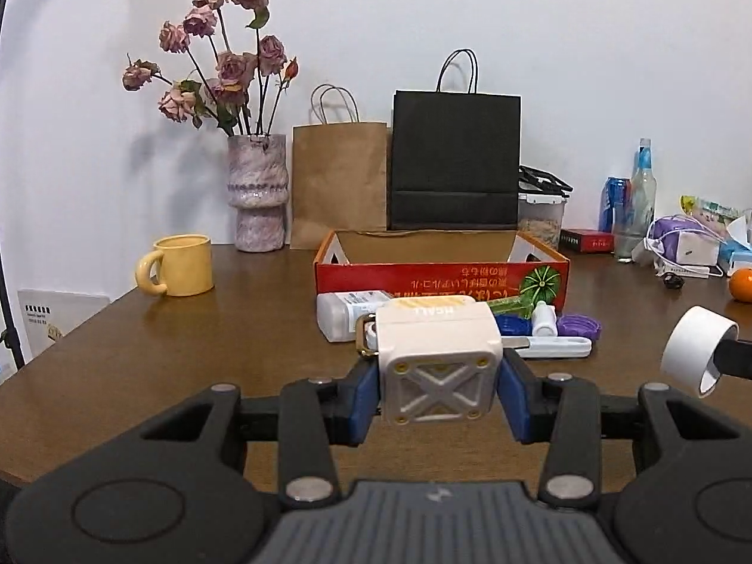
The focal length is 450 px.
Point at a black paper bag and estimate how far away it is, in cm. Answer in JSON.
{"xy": [455, 146], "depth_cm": 85.8}
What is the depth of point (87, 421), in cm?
27.0
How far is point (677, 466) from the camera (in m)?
0.059
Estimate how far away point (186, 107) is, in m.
0.693
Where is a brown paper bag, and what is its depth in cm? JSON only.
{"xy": [339, 162], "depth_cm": 89.0}
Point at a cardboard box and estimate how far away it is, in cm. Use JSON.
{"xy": [392, 251], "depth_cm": 76.4}
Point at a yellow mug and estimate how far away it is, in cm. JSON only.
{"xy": [183, 259], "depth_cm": 57.3}
